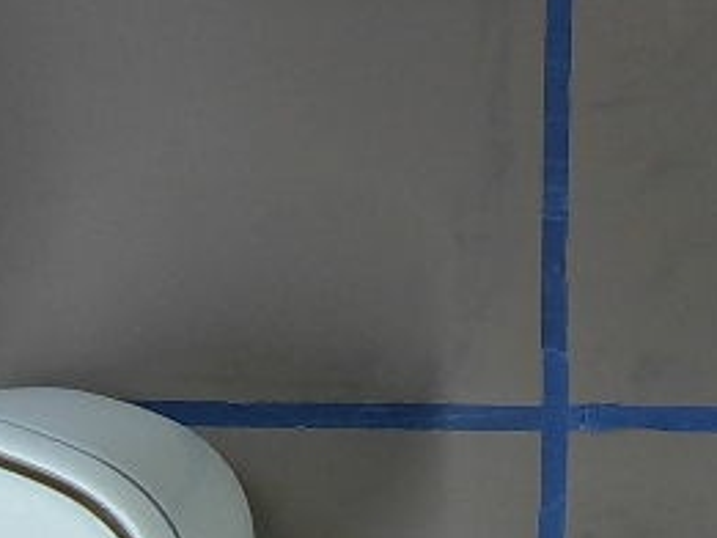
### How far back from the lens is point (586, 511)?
Roughly 47.6 centimetres from the viewpoint.

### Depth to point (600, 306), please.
Its depth is about 47.5 centimetres.

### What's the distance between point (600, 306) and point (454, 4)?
I'd say 12.5 centimetres.

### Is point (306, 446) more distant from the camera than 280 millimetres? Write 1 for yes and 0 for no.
1

